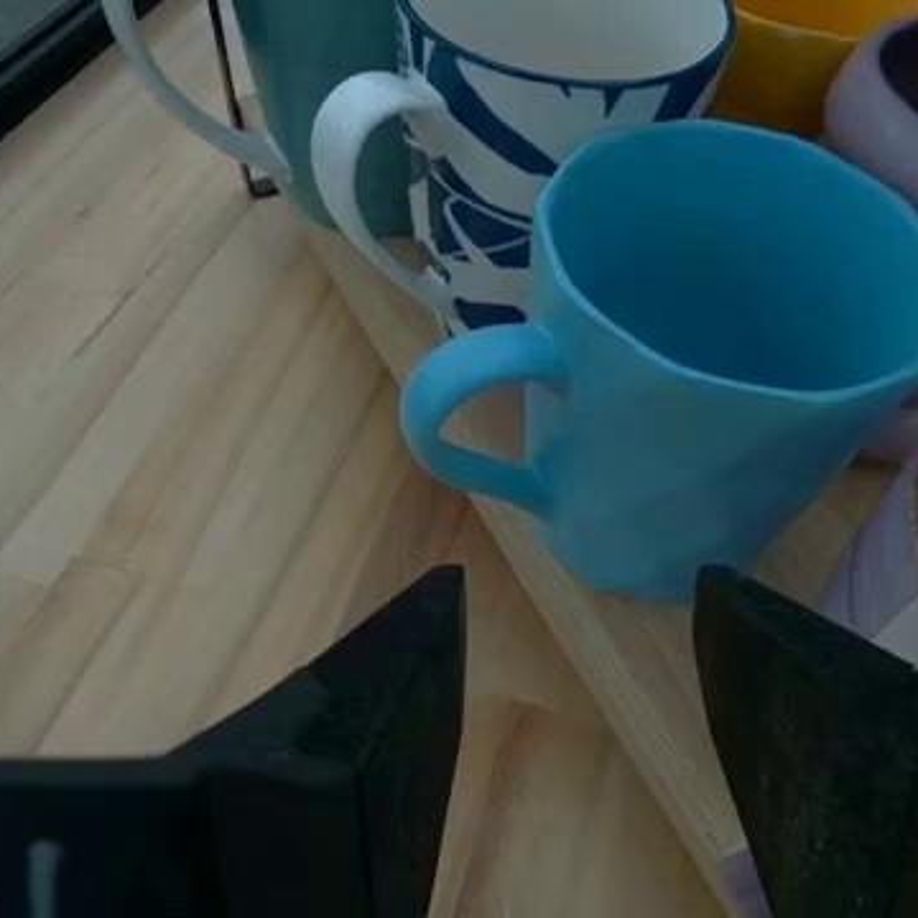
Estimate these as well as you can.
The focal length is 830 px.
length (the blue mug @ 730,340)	12 centimetres.
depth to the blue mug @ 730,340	22 centimetres.
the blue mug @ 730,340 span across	8 centimetres.
